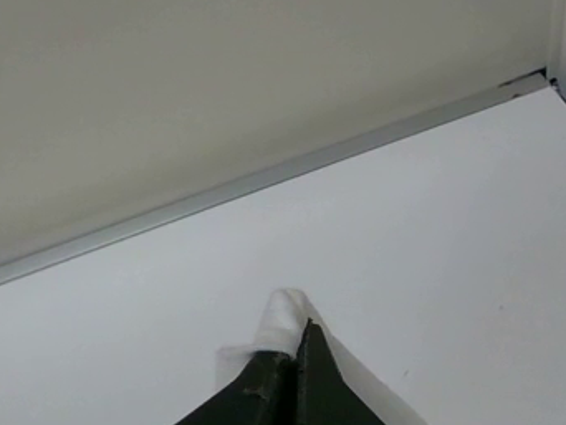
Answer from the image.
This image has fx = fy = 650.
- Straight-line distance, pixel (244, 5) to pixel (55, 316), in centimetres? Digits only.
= 32.6
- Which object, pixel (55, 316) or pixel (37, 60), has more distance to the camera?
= pixel (55, 316)
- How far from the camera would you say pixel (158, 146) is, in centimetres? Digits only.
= 61.8
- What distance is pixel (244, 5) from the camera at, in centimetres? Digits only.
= 53.5
